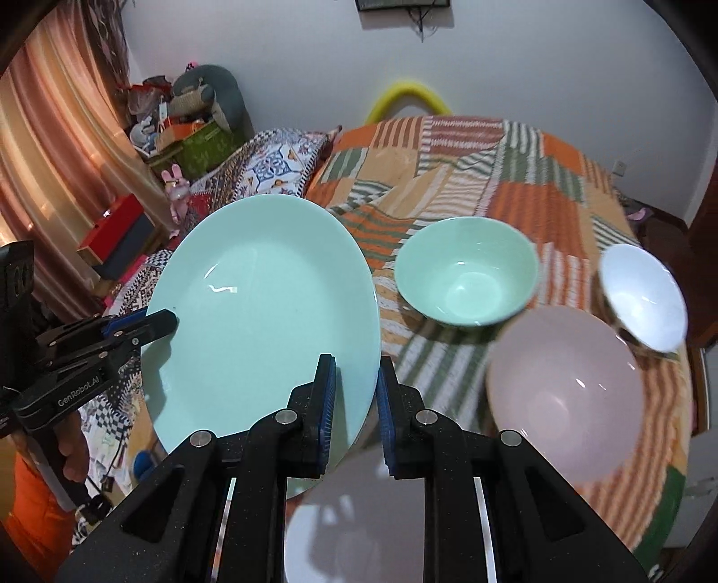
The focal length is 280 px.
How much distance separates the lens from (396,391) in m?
0.09

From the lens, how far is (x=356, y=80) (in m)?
1.04

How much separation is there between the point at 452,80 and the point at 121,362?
1.45m

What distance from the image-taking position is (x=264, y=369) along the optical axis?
14.8 centimetres

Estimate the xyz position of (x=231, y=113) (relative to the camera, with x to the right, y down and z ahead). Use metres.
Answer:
(-0.631, -0.975, 1.122)

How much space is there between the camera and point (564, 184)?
0.37 m

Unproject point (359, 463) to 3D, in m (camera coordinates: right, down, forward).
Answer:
(0.007, 0.137, 0.201)

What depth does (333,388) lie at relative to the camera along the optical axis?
10.9cm

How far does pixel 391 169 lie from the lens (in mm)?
547

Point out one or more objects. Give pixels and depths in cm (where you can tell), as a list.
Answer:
- pink bowl (568, 395): 18.1 cm
- pale pink plate (359, 507): 17.7 cm
- white bowl (644, 296)
- orange striped patchwork blanket (516, 180): 40.8 cm
- mint-green plate (265, 314): 15.8 cm
- cluttered shelf (189, 135): 102.8 cm

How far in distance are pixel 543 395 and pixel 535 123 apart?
141.7 centimetres

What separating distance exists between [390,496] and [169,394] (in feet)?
0.60

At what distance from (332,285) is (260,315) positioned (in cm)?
5.3

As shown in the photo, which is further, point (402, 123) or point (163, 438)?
point (402, 123)

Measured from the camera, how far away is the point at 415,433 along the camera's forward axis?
0.241 feet

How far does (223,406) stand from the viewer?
14.8cm

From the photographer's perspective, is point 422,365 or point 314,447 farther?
point 422,365

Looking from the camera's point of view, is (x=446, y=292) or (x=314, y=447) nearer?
(x=314, y=447)
